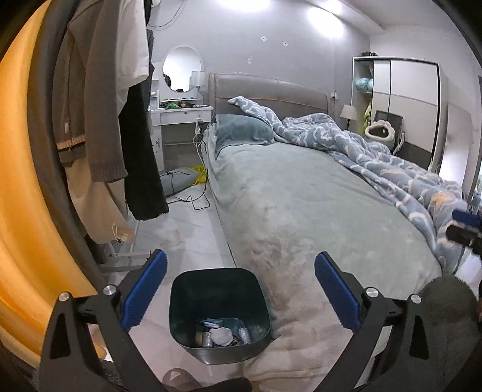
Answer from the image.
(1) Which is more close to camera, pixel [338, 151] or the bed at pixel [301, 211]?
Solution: bed at pixel [301, 211]
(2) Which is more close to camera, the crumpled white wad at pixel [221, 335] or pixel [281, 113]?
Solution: crumpled white wad at pixel [221, 335]
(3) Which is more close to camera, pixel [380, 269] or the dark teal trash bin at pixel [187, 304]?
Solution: pixel [380, 269]
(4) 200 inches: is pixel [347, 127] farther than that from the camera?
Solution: no
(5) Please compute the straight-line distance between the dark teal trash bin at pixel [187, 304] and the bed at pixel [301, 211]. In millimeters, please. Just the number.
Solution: 422
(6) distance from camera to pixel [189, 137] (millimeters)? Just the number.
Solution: 1814
